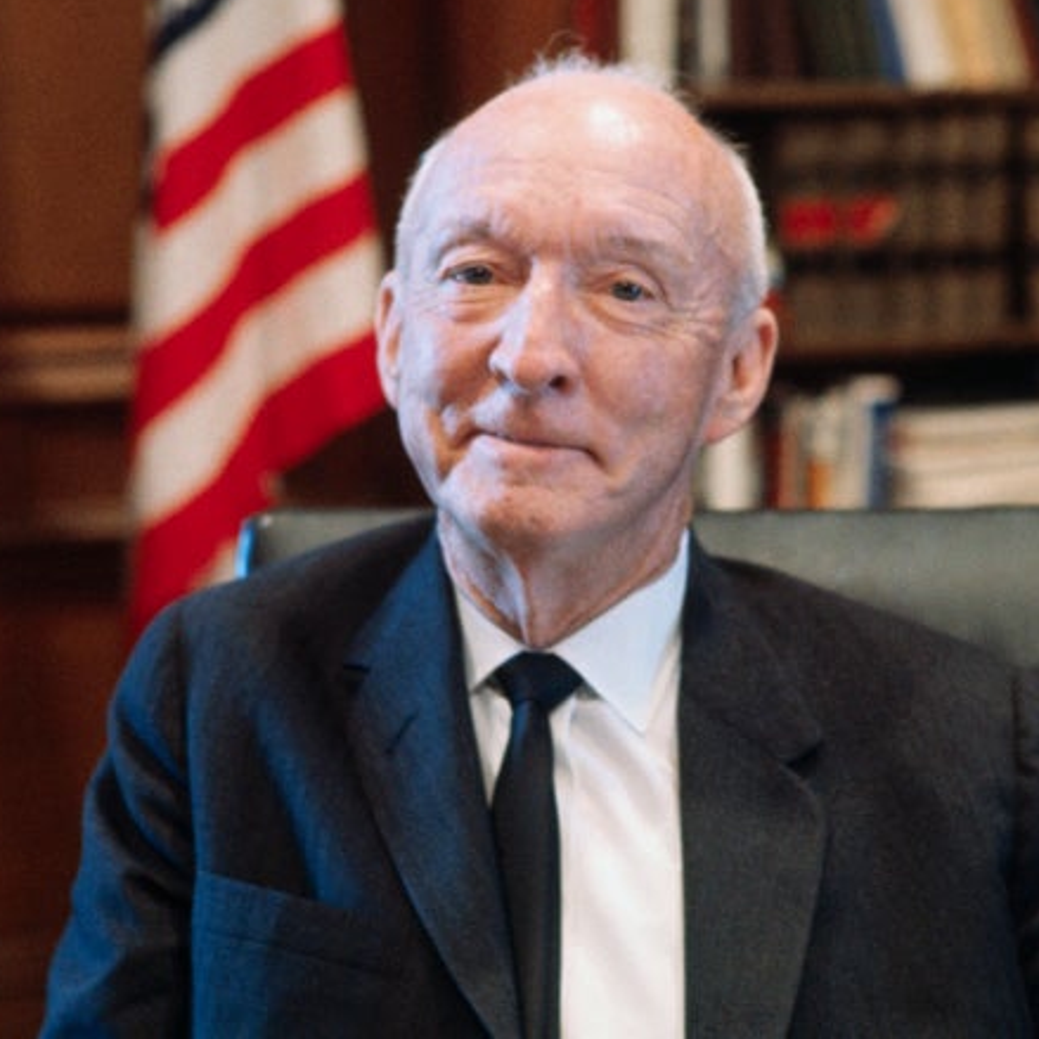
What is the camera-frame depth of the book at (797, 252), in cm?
320.9
